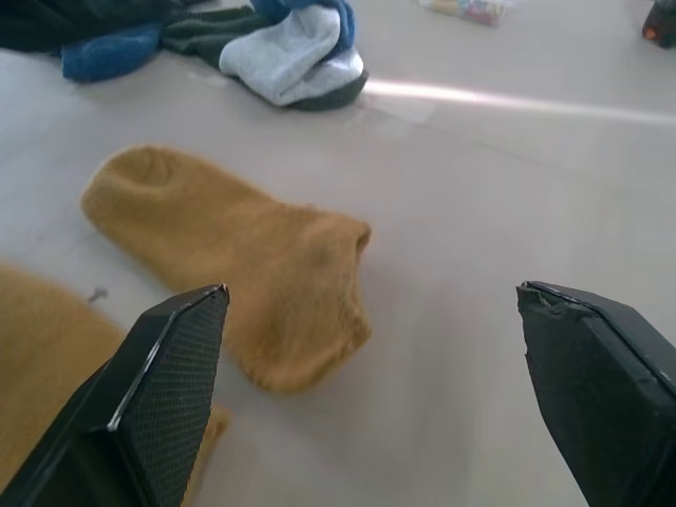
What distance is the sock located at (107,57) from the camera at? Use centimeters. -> It's 29.4 centimeters away.
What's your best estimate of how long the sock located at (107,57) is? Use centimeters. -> Estimated 6.8 centimeters.
